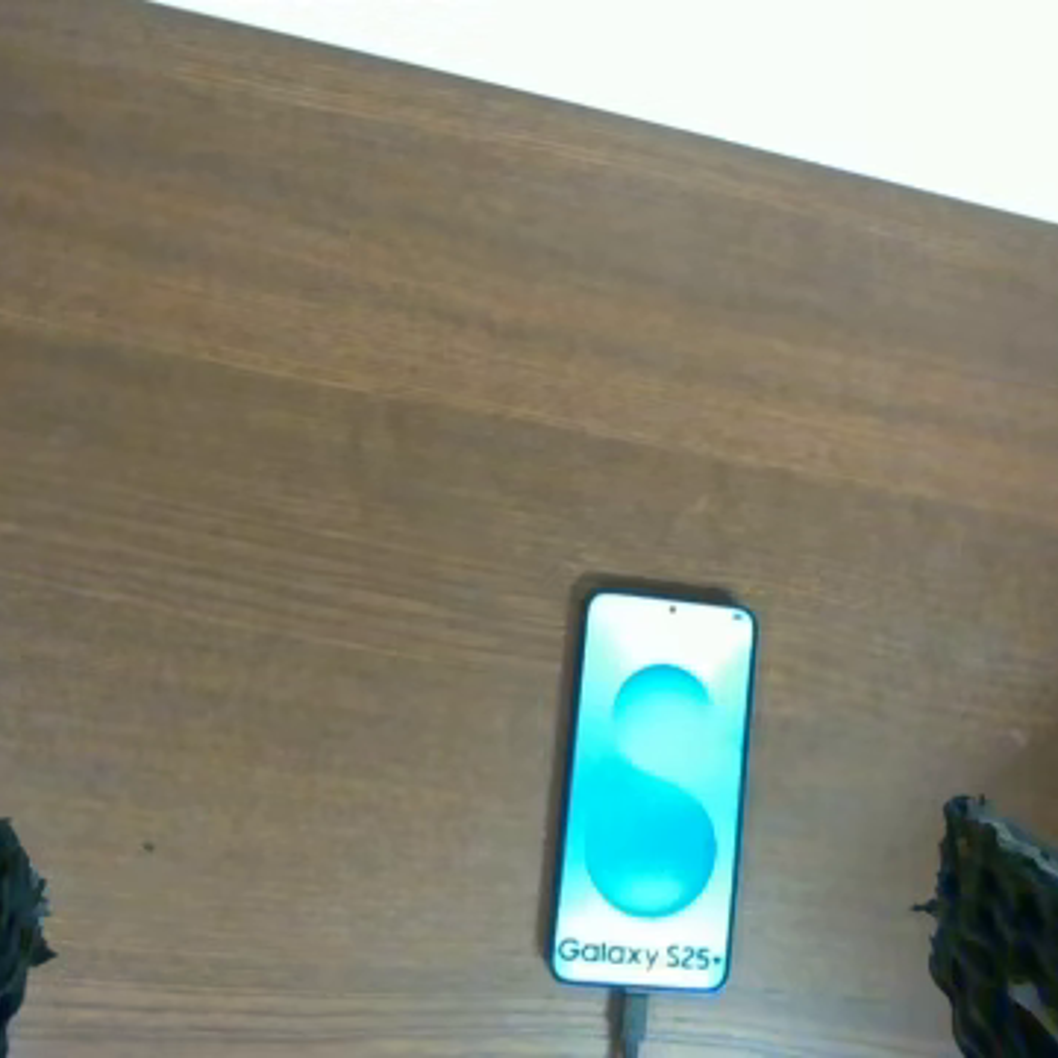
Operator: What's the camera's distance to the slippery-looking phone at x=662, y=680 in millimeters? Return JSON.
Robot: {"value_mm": 401}
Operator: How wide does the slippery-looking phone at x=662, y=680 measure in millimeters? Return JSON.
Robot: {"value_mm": 76}
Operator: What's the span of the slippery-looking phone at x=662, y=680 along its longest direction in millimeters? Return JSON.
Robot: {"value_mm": 156}
